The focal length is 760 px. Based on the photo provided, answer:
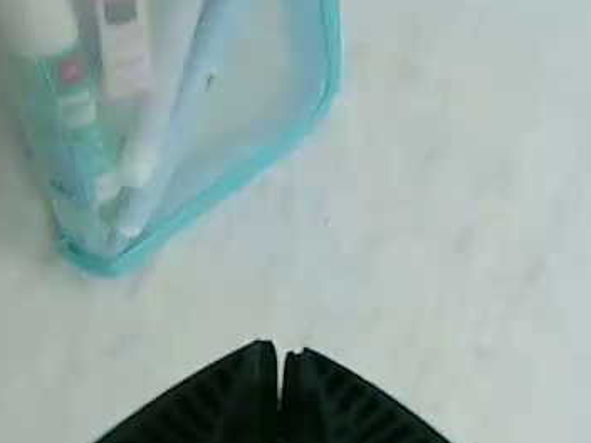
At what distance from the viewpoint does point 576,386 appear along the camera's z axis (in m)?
0.343

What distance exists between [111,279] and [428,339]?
13.4 cm

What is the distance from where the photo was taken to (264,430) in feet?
0.430

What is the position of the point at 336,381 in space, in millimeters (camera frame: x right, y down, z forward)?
(7, 26, 124)

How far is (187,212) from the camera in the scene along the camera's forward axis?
11.64 inches

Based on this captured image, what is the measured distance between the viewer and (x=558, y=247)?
1.156ft

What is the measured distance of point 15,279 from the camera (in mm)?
272

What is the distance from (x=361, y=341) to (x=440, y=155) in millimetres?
91

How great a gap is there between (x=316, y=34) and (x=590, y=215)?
0.155 meters

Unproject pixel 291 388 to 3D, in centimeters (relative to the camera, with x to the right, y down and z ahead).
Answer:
(-0.1, 2.9, 13.0)

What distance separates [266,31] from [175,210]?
8.7 cm

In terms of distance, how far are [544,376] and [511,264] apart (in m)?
0.052

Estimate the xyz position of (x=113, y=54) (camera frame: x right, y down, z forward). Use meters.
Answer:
(-0.070, -0.064, 0.297)

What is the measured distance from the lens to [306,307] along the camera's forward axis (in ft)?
1.002

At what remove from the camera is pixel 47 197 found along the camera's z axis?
0.919ft

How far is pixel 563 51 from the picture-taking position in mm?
371

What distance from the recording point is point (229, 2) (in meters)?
0.317

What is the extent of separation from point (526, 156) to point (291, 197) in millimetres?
119
